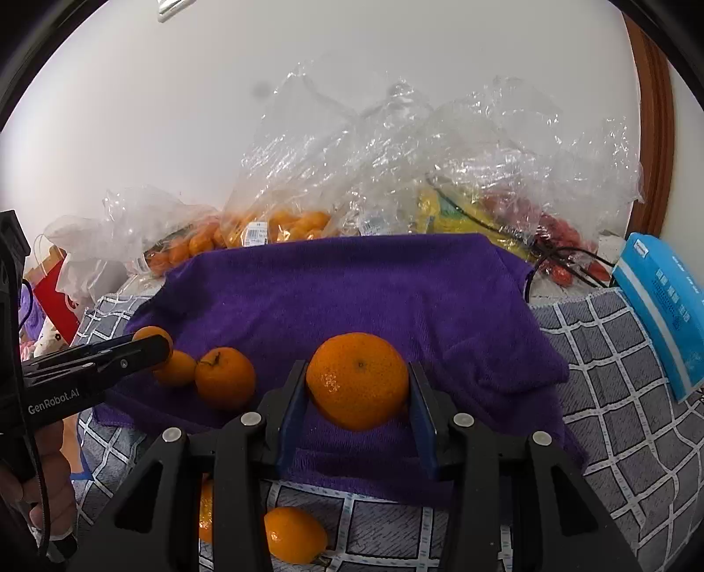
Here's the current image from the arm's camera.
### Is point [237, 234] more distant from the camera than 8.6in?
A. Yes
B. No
A. Yes

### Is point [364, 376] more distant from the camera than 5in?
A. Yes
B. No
B. No

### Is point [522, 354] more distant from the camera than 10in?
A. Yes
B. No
B. No

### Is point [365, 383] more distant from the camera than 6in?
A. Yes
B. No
B. No

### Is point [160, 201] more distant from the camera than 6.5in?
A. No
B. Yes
B. Yes

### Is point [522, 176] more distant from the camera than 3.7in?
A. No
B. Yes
B. Yes

